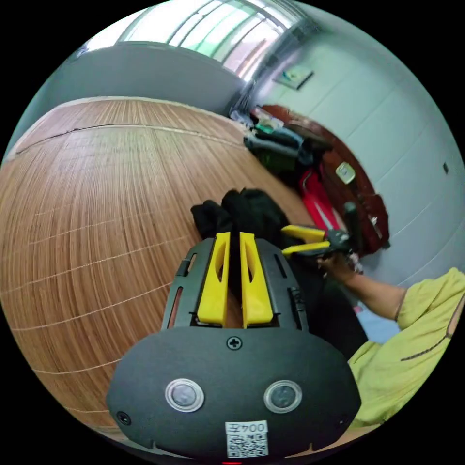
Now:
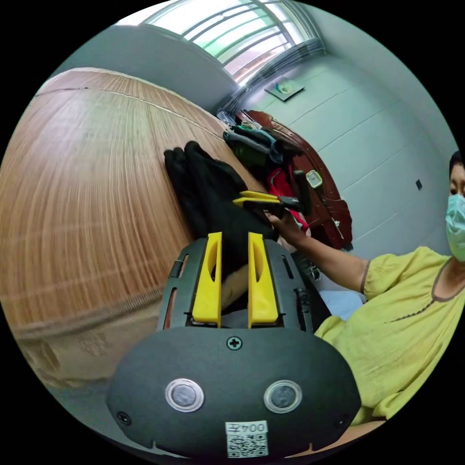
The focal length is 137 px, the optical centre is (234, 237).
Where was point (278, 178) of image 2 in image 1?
[310, 180]
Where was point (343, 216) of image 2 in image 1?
[379, 212]
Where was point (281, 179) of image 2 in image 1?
[314, 181]
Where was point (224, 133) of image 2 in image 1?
[245, 139]
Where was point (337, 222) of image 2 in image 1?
[374, 219]
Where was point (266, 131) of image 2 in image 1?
[290, 130]
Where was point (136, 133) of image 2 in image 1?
[148, 182]
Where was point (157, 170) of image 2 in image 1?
[187, 233]
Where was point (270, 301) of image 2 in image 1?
moved
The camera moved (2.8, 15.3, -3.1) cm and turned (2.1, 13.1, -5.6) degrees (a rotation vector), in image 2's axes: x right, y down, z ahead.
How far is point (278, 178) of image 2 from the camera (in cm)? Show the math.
Same point in image 1: (310, 180)
Lens distortion: too large to triangulate
Depth by eye: about 112.4 cm
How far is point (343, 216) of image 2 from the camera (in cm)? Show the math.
Same point in image 1: (379, 212)
Lens distortion: too large to triangulate
Depth by eye: about 123.7 cm
